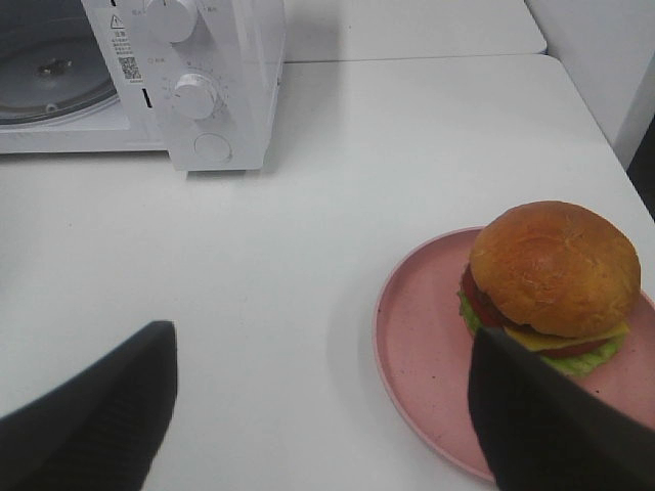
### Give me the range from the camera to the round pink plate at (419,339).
15.2 inches, roughly.

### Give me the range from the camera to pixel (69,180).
21.3 inches, roughly.

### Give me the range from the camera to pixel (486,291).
13.5 inches, roughly.

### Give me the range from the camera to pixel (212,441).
13.7 inches, roughly.

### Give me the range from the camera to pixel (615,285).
12.2 inches, roughly.

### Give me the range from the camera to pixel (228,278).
17.4 inches, roughly.

